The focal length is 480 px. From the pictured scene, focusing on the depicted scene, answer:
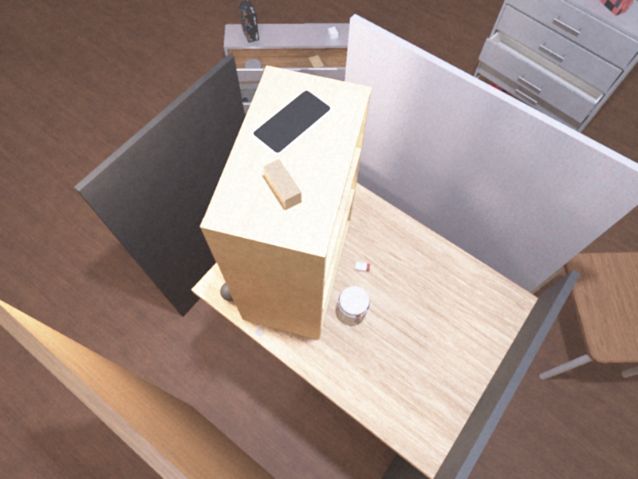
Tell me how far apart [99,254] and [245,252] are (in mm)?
1804

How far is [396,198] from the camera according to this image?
177.1cm

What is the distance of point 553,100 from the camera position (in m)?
2.439

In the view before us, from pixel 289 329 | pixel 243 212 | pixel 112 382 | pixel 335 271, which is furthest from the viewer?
pixel 335 271

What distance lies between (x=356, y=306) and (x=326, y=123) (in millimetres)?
521

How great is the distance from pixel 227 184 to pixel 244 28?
177.6cm

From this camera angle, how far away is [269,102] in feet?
3.134

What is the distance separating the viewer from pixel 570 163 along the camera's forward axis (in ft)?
3.805

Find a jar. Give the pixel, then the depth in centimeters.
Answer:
[352,306], 125.7 centimeters

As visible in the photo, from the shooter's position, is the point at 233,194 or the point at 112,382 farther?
the point at 112,382

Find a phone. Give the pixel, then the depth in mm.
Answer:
(291,123), 923 mm

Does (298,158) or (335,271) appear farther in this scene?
(335,271)

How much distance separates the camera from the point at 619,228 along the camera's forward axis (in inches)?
99.12

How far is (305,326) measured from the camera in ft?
4.062

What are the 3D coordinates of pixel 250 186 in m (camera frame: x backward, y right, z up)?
(-0.870, -0.124, 0.096)

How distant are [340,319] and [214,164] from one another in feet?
2.523

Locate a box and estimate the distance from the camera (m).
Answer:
(282, 184), 0.829 m

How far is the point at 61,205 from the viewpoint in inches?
99.43

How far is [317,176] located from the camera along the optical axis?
881 millimetres

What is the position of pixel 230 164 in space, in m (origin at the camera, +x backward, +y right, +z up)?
(-0.890, -0.164, 0.140)
